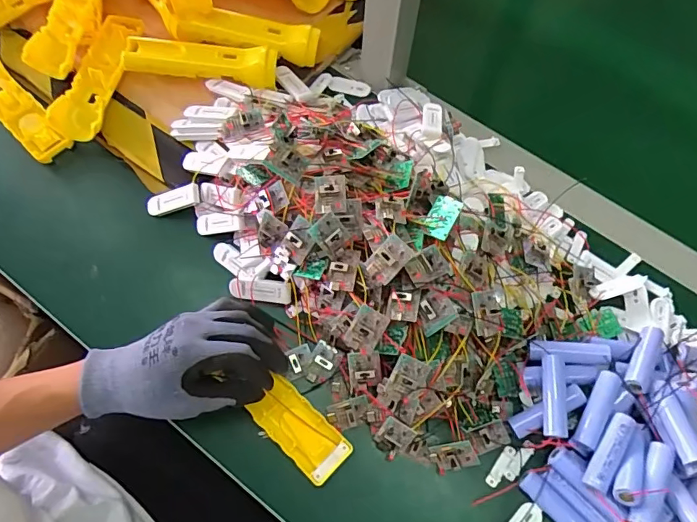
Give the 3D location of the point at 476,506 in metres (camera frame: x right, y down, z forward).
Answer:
(0.107, 0.204, 0.408)

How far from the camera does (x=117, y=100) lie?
52.4cm

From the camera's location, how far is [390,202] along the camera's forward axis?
417mm

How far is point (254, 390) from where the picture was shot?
1.298ft

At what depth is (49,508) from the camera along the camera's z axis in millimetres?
452

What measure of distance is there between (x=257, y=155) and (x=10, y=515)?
375 mm

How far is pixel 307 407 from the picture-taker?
0.420 meters

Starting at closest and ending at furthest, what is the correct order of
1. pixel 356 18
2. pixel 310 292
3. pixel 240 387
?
pixel 240 387 → pixel 310 292 → pixel 356 18

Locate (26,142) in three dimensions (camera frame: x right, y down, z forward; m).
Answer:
(-0.327, -0.121, 0.502)

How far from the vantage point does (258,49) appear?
534mm

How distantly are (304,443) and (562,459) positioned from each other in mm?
210

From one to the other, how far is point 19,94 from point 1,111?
0.026 meters

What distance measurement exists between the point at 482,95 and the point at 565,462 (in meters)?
0.918

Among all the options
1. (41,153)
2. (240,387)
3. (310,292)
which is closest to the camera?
(240,387)

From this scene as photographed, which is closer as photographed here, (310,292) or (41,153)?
(310,292)

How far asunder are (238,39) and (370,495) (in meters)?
0.481

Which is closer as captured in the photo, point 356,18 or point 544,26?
point 356,18

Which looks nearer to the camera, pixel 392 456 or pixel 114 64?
pixel 392 456

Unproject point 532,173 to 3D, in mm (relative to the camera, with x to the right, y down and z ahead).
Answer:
(203, -96, 546)

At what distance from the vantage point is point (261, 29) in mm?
549

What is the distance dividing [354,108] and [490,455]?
37.6 cm

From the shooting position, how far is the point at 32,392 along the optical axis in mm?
384

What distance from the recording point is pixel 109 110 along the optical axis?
1.698ft
